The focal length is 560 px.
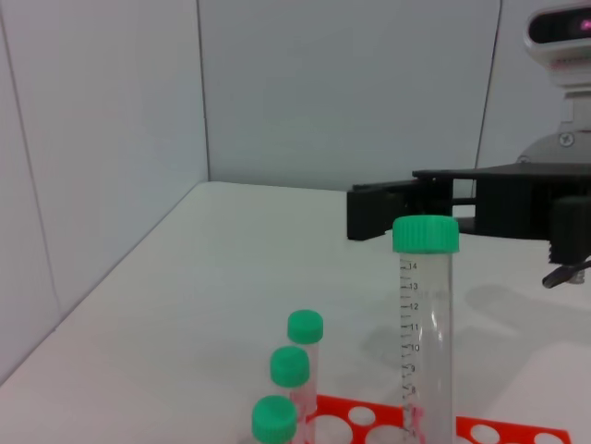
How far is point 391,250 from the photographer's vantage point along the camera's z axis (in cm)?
64.8

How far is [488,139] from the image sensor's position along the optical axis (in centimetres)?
74.6

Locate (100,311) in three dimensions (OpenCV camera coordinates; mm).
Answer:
(-176, 81, 527)

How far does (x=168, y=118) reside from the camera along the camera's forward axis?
0.676m

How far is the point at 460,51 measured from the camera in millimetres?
703

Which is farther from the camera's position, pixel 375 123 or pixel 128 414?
pixel 375 123

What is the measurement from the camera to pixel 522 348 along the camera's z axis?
49.4 cm

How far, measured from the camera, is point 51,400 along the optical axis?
16.70 inches

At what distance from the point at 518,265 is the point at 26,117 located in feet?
1.664

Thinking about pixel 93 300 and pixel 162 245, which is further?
pixel 162 245

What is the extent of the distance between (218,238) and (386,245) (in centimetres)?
19.8

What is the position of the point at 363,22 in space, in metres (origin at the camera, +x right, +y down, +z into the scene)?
(0.092, -0.251, 0.703)

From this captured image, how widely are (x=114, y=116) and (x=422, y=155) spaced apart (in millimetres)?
413

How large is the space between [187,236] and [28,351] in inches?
9.31

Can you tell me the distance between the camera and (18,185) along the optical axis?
431 millimetres

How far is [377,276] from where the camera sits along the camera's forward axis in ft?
1.958

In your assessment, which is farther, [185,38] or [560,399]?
[185,38]
